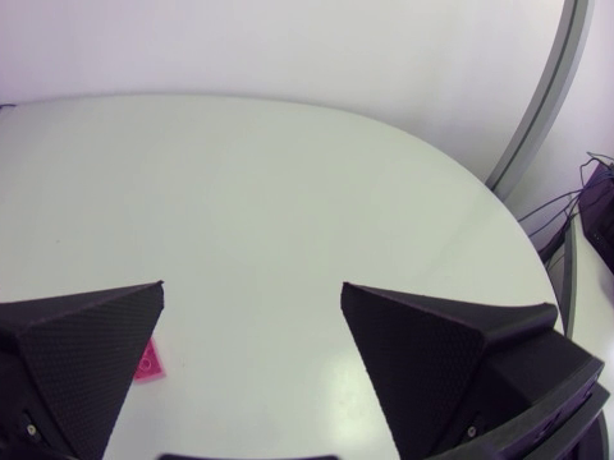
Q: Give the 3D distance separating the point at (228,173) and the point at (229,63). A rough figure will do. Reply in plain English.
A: Taking depth into account, the point at (228,173) and the point at (229,63) are 32cm apart.
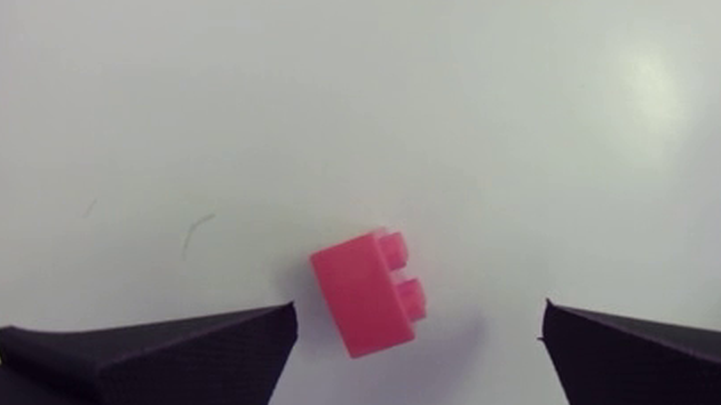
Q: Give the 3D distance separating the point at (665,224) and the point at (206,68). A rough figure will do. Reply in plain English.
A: Taking depth into account, the point at (665,224) and the point at (206,68) are 19cm apart.
